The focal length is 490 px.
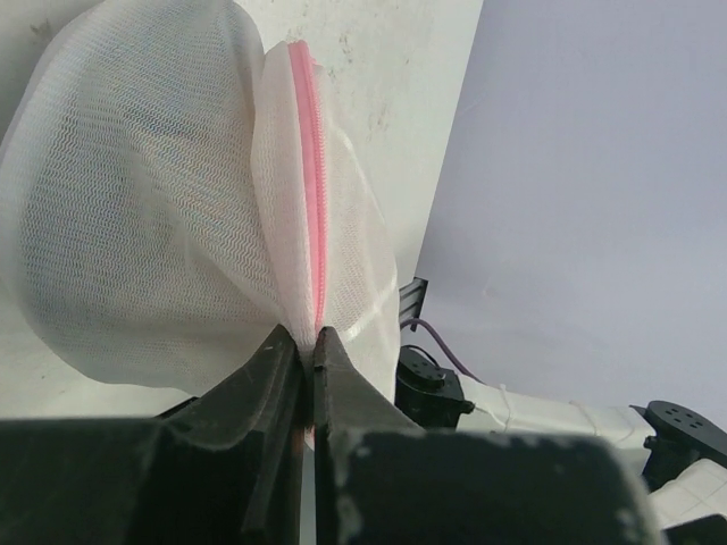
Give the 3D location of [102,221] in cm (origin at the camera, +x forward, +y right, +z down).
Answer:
(14.3, -7.9, -1.5)

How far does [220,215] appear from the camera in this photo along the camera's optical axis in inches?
5.56

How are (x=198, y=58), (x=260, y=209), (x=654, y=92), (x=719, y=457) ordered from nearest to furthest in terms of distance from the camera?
(x=260, y=209) < (x=198, y=58) < (x=719, y=457) < (x=654, y=92)

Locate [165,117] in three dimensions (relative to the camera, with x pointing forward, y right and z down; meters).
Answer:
(0.153, -0.064, -0.050)

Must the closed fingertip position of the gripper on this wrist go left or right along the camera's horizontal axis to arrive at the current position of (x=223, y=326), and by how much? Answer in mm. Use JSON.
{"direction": "left", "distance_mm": 25}

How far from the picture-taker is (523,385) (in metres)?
0.795

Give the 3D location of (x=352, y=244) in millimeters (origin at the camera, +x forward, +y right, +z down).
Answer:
(159, -4, -9)

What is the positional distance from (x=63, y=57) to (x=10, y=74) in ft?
0.149

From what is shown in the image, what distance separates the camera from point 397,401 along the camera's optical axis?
495 millimetres

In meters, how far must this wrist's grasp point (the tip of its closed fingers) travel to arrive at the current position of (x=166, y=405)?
0.219

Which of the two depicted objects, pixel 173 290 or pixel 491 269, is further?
pixel 491 269

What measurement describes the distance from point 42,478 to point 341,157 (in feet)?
0.463

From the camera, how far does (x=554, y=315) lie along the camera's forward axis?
29.80 inches

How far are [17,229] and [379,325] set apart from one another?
11.5cm

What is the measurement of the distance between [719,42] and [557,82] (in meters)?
0.179

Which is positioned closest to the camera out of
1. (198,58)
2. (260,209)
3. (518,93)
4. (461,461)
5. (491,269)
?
(461,461)

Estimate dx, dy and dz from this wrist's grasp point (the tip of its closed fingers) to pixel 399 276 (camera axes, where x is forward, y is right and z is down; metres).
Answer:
(0.565, 0.067, -0.013)

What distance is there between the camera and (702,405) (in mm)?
711

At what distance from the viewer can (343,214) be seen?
15.7 centimetres

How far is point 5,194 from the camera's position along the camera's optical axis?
0.443 feet

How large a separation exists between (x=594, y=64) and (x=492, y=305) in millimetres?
366

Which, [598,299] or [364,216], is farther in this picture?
[598,299]

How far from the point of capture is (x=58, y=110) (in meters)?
0.145

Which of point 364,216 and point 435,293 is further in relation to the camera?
point 435,293

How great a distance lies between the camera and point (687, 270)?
676 millimetres

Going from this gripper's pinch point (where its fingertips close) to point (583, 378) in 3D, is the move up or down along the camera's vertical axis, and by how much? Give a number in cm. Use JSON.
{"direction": "down", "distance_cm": 14.0}

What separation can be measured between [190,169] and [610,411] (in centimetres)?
52.8
